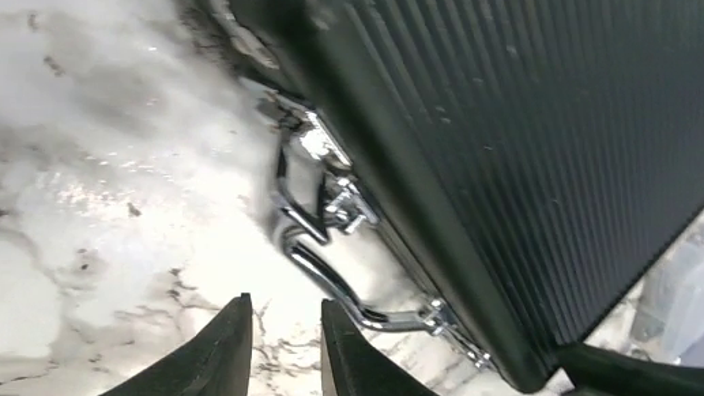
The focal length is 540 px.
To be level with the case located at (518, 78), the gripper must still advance 6.3 centimetres.
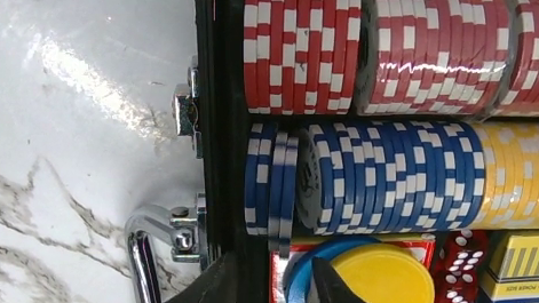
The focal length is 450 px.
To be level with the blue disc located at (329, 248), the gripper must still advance 1.4 centimetres.
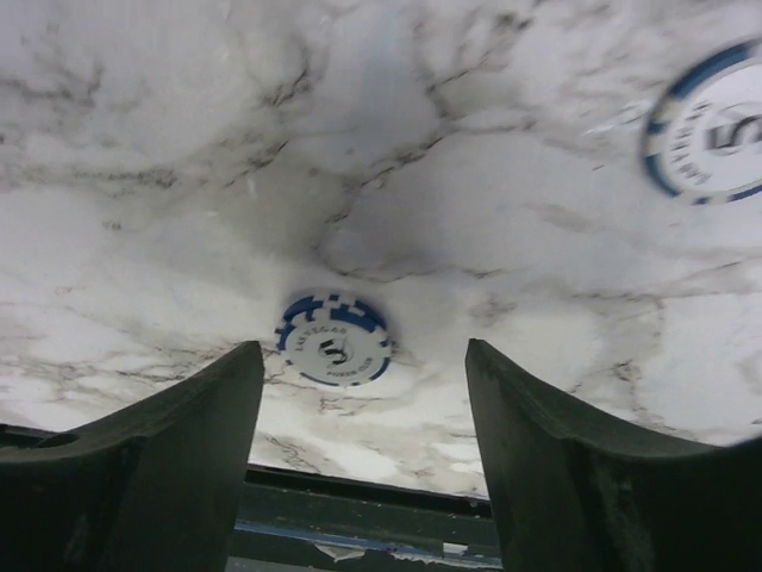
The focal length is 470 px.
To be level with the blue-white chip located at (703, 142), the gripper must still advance 1.9 centimetres.
